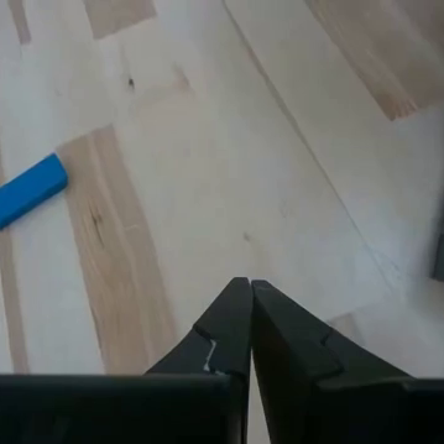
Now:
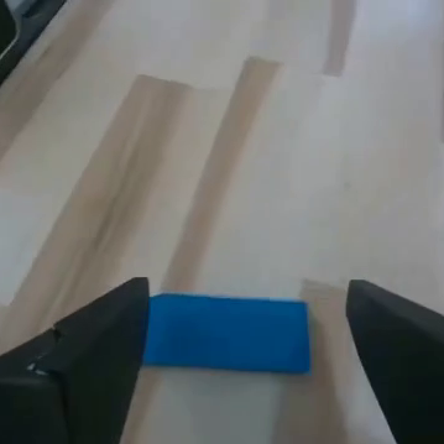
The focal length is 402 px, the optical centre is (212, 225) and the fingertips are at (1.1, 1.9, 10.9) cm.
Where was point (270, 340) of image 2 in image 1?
[46, 179]
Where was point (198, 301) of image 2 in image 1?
[9, 184]
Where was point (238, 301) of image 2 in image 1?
[24, 172]
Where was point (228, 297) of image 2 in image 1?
[19, 173]
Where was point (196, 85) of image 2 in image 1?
out of view
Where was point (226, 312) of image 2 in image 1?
[22, 179]
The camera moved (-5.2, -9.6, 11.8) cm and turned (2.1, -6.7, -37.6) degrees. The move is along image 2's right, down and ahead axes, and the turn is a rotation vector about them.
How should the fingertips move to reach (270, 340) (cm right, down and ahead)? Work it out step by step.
Match in image 1: (46, 179)
Lens distortion: small
Without the rotation = (46, 179) rotated by (-2.1, 6.7, 37.6) degrees = (151, 121)
Shift in y = 121 - 340 = -219 px
Pixels from centre = 121 - 225 = -104 px
Depth = (focal length × move down - pixels from centre × move ahead) / shift = (402 × (-9.6) - (-104) × 11.8) / (-219) = (-3859.2 - (-1227.2)) / (-219) = -2632 / (-219) = 12.0 cm
Right of the camera = (x - centre x) × depth / focal length = (270 - 212) × 12.0 / 402 = 1.7 cm
Down from the camera = (y - centre y) × depth / focal length = (340 - 225) × 12.0 / 402 = 3.4 cm
From the fingertips = (right, down, depth) - fingertips = (1.7, 3.4, 12.0) - (1.1, 1.9, 10.9) = (0.6, 1.5, 1.1) cm
Between the fingers? no
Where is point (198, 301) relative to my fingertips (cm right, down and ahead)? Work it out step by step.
Match in image 1: (9, 184)
Lens distortion: small
Without the rotation = (9, 184) rotated by (-2.1, 6.7, 37.6) degrees = (121, 104)
Shift in y = 104 - 301 = -197 px
Pixels from centre = 104 - 225 = -121 px
Depth = (focal length × move down - pixels from centre × move ahead) / shift = (402 × (-9.6) - (-121) × 11.8) / (-197) = (-3859.2 - (-1427.8)) / (-197) = -2431.4 / (-197) = 12.3 cm
Right of the camera = (x - centre x) × depth / focal length = (198 - 212) × 12.3 / 402 = -0.4 cm
Down from the camera = (y - centre y) × depth / focal length = (301 - 225) × 12.3 / 402 = 2.3 cm
From the fingertips = (right, down, depth) - fingertips = (-0.4, 2.3, 12.3) - (1.1, 1.9, 10.9) = (-1.5, 0.4, 1.4) cm
Between the fingers? maybe
